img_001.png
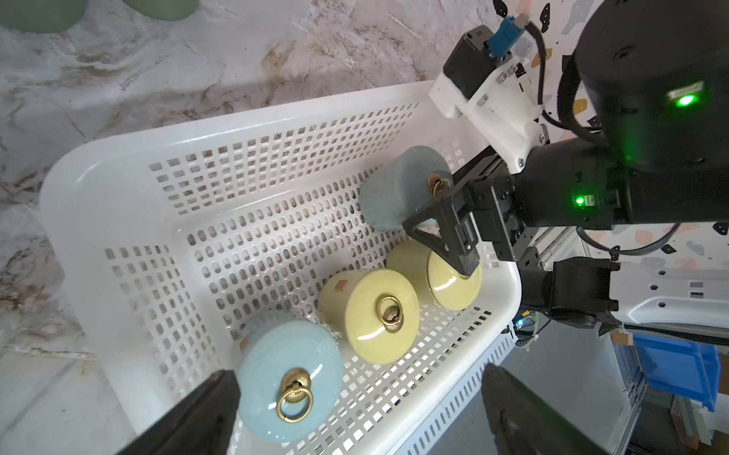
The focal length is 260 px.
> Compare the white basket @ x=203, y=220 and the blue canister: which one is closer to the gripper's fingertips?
the blue canister
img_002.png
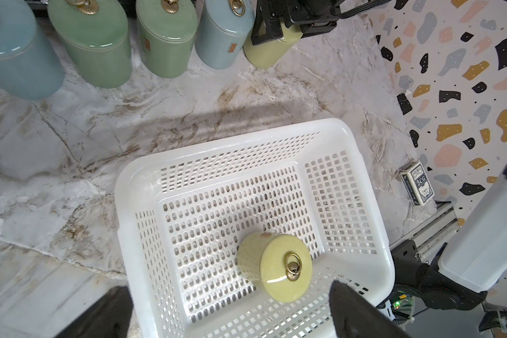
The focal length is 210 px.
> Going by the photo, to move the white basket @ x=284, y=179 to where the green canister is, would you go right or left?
left
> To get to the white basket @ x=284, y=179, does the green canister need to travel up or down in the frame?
down
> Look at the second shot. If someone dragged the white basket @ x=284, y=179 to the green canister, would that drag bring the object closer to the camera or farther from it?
closer
